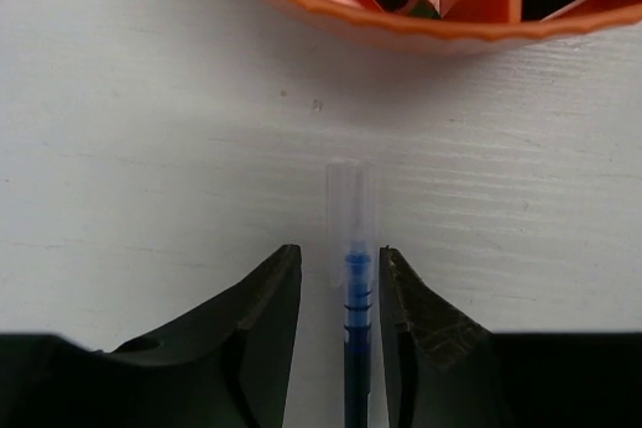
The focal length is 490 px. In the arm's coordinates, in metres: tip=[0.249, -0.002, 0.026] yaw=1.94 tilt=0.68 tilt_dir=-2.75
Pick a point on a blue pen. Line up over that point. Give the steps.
Blue pen: pixel (349, 192)
Spot straight below the gripper: (341, 240)
Error right in the picture ≈ 0.002 m
Error up in the picture ≈ 0.017 m
Picture right, in the arm's axes = (cos(yaw), sin(yaw)) = (cos(1.94), sin(1.94)) = (-0.361, 0.933)
Picture up, in the arm's axes = (-sin(yaw), cos(yaw)) = (-0.933, -0.361)
Move = error right × picture right + error up × picture up = 0.002 × (-0.361, 0.933) + 0.017 × (-0.933, -0.361) = (-0.017, -0.004) m
Goal = tip + move = (0.249, -0.002) + (-0.017, -0.004) = (0.232, -0.006) m
Length of the move = √((-0.017)² + (-0.004)²) = 0.017 m
Lined up to begin with (within 0.02 m)? 0.017 < 0.02, so yes
